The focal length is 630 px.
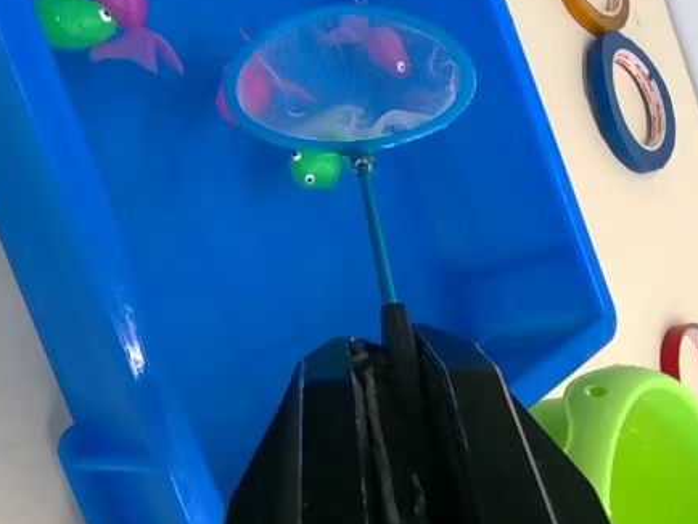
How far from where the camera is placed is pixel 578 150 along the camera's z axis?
440 mm

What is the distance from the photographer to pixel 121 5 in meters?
0.196

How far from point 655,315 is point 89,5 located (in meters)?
0.416

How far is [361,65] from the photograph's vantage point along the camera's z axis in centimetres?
20.6

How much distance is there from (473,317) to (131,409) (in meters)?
0.190

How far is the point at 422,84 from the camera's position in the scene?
200 mm

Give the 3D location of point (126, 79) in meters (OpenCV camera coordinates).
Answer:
(-0.073, -0.060, 0.210)

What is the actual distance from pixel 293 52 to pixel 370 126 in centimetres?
3.9

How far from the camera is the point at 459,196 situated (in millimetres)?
280

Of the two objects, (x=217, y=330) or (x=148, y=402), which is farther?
(x=217, y=330)

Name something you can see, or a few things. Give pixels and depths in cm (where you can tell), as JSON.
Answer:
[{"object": "net", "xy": [351, 77]}, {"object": "pink fish", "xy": [385, 44], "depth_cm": 20.9}]

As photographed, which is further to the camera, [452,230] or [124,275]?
[452,230]

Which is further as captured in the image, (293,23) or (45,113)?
(293,23)

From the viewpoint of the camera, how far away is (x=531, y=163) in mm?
258

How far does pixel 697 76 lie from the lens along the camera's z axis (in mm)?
626

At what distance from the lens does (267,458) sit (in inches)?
2.54

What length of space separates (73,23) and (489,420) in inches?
6.85

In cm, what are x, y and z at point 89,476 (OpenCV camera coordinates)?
(-7.5, 6.2, 17.7)
